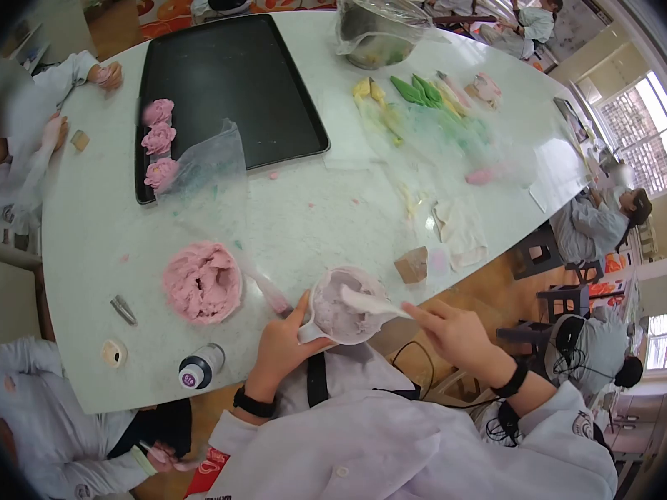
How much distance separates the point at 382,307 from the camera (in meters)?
0.34

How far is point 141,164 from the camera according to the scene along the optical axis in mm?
378

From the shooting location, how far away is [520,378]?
0.24 metres

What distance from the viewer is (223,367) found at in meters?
0.36

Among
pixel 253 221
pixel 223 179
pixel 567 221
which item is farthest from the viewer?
pixel 567 221

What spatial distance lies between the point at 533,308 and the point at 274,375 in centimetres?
226.8

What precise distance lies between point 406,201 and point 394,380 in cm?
35.2

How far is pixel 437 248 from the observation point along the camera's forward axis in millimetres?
395

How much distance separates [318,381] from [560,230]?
5.536ft

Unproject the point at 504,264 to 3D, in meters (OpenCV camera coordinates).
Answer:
(1.216, 0.112, 1.538)

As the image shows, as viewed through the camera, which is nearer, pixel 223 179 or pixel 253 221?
pixel 223 179

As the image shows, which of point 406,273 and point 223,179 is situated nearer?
point 223,179

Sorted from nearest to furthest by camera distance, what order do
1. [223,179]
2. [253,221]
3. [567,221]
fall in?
1. [223,179]
2. [253,221]
3. [567,221]

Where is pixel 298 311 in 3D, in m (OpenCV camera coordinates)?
(-0.050, 0.088, 0.359)

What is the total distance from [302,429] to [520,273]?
2.00 m

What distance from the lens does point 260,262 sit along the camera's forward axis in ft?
1.39

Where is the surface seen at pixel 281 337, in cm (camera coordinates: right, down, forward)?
(-7.1, 11.9, 33.1)

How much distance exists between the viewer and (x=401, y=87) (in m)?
0.57

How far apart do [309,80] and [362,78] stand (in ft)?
0.48

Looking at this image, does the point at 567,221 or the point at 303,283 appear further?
the point at 567,221

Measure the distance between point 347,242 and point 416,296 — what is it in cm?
17.4

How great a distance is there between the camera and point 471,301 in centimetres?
150.7

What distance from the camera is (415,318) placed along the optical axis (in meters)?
0.33
